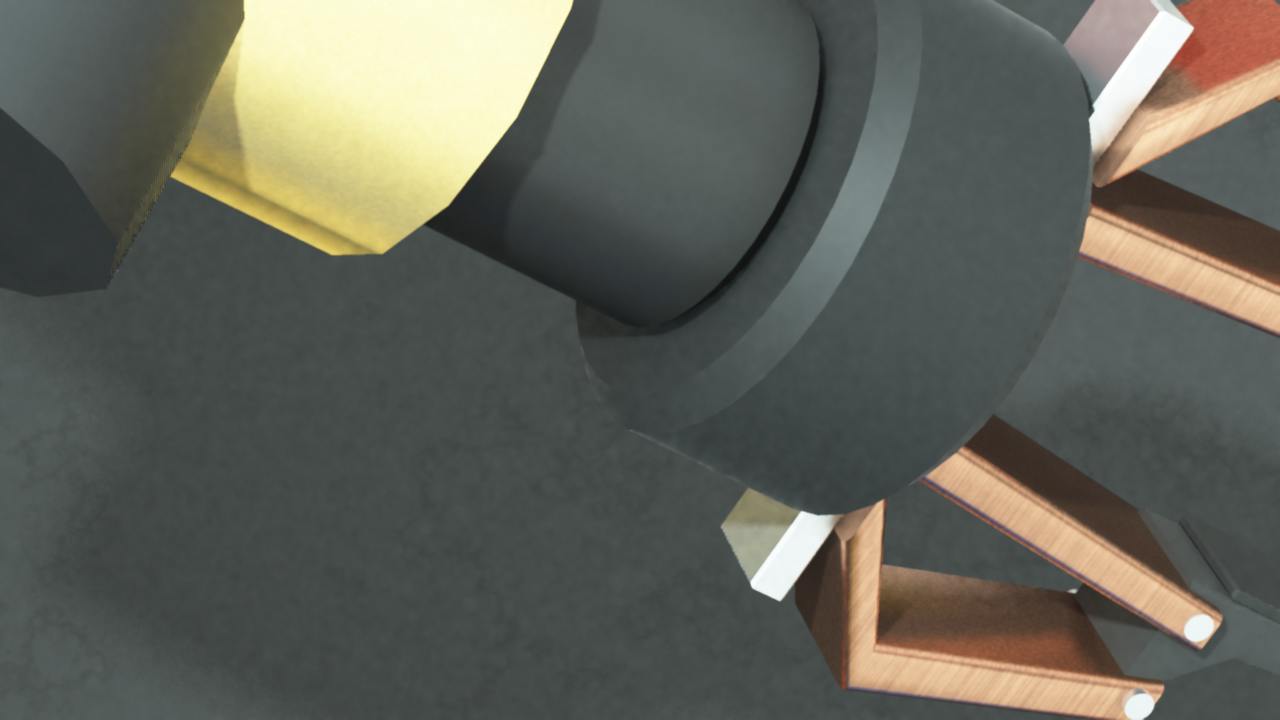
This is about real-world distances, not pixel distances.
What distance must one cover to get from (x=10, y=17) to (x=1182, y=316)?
45.0 cm

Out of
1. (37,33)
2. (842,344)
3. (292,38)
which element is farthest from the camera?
(842,344)

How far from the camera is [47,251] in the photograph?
0.529 meters

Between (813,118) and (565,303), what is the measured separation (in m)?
0.335

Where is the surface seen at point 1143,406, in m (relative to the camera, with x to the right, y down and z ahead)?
(0.104, 0.010, 0.892)

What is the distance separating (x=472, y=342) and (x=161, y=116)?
38.6cm

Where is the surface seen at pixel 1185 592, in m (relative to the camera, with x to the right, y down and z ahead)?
(0.079, 0.034, 0.627)

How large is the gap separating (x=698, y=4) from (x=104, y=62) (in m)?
0.094

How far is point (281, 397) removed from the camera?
0.894 metres

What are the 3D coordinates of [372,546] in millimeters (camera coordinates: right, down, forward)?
(-55, 38, 882)

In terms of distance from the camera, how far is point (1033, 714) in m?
0.868

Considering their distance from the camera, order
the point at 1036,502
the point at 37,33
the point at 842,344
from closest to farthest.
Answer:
the point at 37,33, the point at 842,344, the point at 1036,502

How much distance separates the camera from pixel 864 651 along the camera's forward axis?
0.618 metres

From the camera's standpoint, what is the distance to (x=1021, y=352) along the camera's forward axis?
57.1cm

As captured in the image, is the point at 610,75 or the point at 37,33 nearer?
the point at 37,33

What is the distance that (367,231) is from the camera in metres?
0.552

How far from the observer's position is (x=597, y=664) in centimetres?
87.2

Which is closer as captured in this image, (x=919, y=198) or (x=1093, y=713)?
(x=919, y=198)

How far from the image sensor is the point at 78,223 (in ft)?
1.687

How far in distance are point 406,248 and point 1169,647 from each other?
12.09 inches

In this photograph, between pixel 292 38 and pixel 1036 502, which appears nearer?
pixel 292 38

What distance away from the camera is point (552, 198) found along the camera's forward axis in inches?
21.95

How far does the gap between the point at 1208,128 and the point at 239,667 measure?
33.7 centimetres
